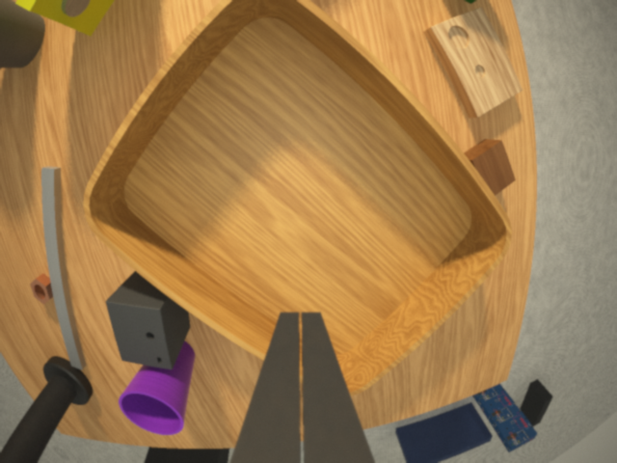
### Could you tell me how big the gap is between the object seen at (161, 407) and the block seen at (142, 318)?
About 0.010 m.

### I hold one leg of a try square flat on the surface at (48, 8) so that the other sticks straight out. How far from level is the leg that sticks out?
About 0°.

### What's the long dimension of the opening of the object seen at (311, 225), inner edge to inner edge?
About 0.301 m.

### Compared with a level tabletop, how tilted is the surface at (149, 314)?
About 0°.

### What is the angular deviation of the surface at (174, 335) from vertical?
About 0°.

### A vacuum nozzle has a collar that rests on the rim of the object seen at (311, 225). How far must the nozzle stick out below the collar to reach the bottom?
About 0.061 m.

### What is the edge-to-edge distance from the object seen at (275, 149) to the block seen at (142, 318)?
About 0.012 m.

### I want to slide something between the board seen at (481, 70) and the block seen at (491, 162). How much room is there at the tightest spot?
About 0.029 m.

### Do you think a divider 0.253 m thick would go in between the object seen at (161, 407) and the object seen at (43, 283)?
No.

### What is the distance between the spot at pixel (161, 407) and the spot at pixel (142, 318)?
About 0.125 m.

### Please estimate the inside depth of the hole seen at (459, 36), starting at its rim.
About 0.005 m.

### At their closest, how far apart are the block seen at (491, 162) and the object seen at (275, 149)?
About 0.006 m.

